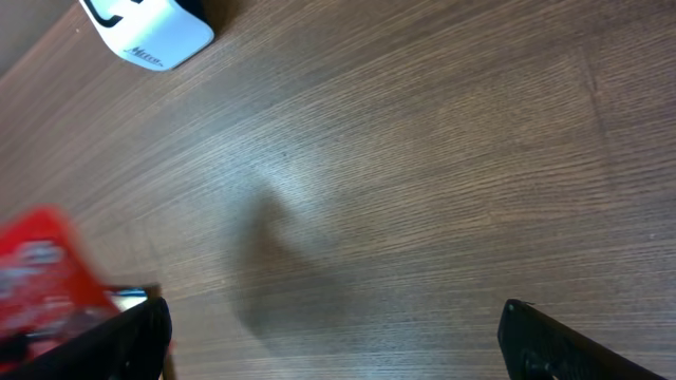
lateral correction for the white scanner: left
gripper advance to level with the white scanner (m): 0.25
the white scanner height off gripper centerline, wrist view (m; count down as positive): -0.07
